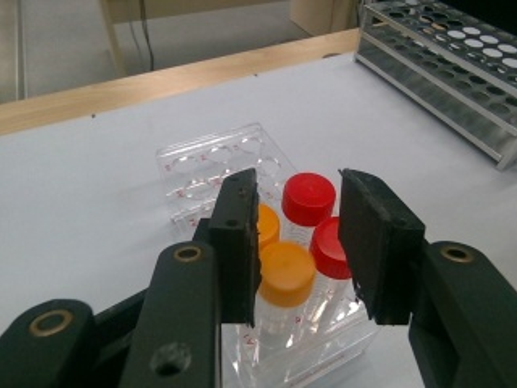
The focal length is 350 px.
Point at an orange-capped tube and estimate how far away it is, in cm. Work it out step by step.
Position in the image: (286, 272)
Endpoints: (285, 308), (290, 243)
Span in pixels = √((290 − 285)² + (308 − 243)²) = 65 px
Real span ≈ 2.3 cm
Depth = focal length × real span / span in pixels = 350 × 2.3 / 65 = 12.4 cm
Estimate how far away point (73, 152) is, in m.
0.336
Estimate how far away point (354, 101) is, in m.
0.413
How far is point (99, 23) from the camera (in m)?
2.172
